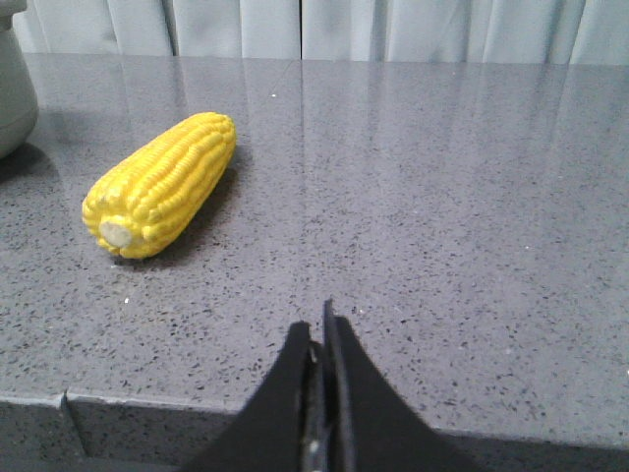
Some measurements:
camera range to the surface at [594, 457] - 17.6 centimeters.
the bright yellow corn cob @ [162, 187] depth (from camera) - 26.0 centimeters.
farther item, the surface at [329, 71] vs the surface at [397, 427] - The surface at [329, 71].
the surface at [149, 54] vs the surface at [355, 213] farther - The surface at [149, 54].
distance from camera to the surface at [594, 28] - 68.1 centimeters.
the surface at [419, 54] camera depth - 72.3 centimeters.
